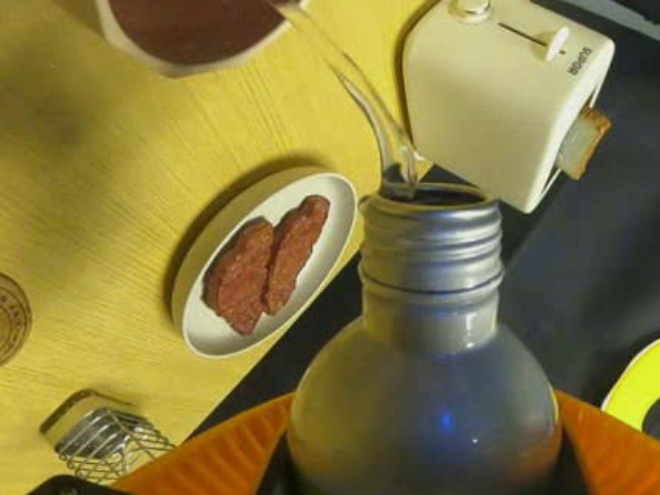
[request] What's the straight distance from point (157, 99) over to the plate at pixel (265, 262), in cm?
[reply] around 18.9 cm
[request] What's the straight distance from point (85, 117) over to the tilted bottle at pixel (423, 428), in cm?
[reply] around 22.6 cm
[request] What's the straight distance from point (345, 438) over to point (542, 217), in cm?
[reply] around 64.5 cm
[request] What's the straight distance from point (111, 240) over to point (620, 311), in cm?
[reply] around 63.0 cm
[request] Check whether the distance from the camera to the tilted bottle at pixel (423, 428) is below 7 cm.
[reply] no
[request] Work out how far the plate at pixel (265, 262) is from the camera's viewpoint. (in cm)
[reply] around 40.7 cm
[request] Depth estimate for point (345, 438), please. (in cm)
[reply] around 9.9 cm
